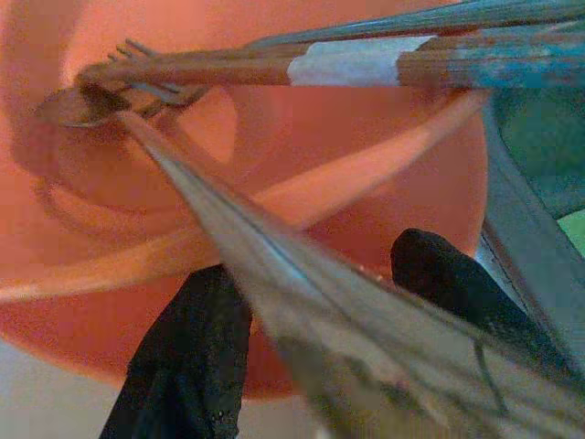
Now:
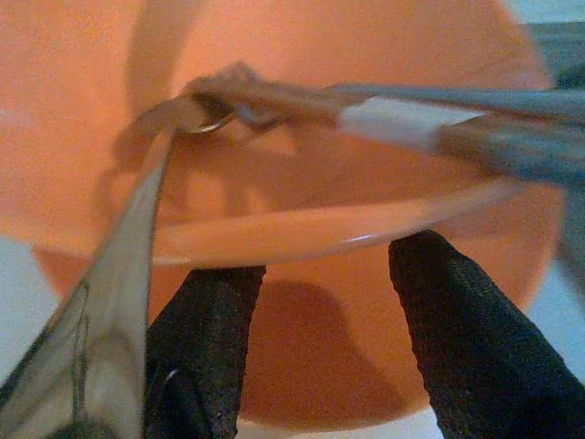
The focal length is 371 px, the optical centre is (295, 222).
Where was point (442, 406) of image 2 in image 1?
on the gripper
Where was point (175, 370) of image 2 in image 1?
on the gripper
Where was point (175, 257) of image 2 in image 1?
moved
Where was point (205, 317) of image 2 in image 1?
on the gripper
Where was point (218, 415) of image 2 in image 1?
on the gripper
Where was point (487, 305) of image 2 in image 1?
on the gripper
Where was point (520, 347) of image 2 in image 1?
on the gripper
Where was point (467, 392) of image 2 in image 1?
on the gripper
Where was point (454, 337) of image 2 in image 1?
on the gripper
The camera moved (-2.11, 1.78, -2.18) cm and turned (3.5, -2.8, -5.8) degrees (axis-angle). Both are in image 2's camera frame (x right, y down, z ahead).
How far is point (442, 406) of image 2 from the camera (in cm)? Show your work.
In image 1: it moves with the camera, so can't triangulate
Depth by eye ≈ 6.9 cm
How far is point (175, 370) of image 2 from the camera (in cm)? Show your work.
In image 1: it moves with the camera, so can't triangulate
Depth by eye ≈ 5.8 cm
